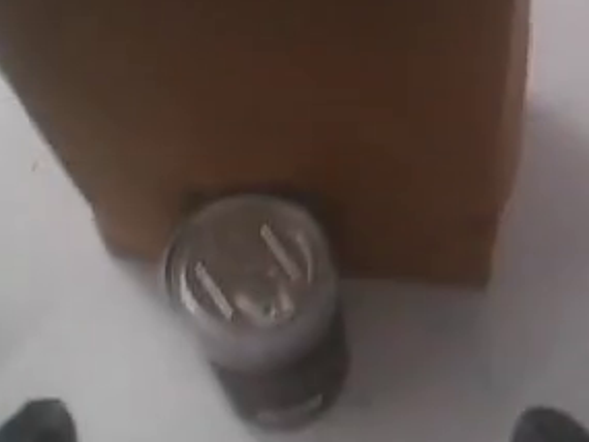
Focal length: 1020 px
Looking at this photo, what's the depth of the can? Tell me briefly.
I'd estimate 41.1 centimeters.
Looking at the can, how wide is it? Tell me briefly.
About 6.3 centimeters.
